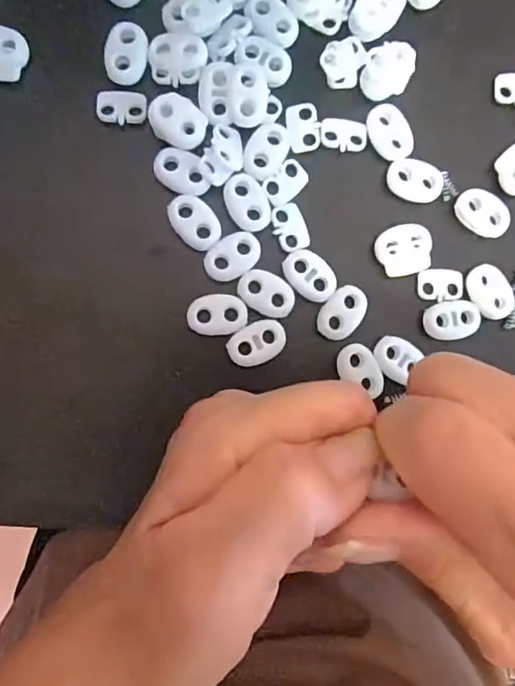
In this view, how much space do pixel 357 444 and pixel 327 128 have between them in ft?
0.433

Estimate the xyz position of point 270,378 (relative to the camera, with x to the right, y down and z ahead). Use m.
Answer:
(0.005, 0.014, 0.203)

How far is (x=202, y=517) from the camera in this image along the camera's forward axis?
121 millimetres

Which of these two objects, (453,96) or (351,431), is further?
(453,96)

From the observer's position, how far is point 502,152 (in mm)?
213

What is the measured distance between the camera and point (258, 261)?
0.666 feet

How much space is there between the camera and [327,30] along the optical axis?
8.19 inches

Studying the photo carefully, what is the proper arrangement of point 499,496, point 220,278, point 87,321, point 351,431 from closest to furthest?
point 499,496
point 351,431
point 220,278
point 87,321

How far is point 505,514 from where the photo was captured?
0.114 m

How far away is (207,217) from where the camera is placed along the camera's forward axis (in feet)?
0.650

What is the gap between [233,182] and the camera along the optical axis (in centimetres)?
19.9

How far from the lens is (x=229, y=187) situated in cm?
19.9

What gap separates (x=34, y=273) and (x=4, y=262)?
1.3cm

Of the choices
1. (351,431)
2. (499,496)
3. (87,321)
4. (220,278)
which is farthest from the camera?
(87,321)

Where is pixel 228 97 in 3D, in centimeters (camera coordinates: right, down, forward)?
(-1.1, -9.3, 19.8)

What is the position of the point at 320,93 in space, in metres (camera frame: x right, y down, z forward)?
(0.025, -0.099, 0.209)

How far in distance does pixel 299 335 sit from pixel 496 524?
105mm

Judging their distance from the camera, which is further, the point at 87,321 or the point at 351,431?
the point at 87,321

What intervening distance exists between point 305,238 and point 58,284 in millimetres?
111

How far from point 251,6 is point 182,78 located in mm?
40

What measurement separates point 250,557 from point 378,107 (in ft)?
0.574

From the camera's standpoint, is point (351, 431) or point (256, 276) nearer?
point (351, 431)

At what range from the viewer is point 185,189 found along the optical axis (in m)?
0.198
